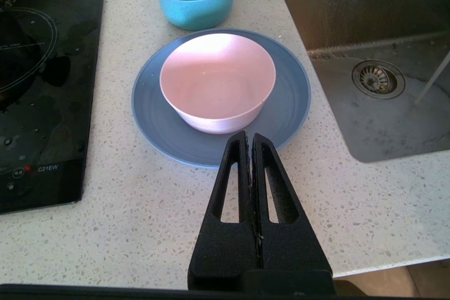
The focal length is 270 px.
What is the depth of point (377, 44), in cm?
66.2
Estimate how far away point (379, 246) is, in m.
0.229
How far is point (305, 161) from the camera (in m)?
0.271
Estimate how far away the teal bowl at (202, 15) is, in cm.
37.1
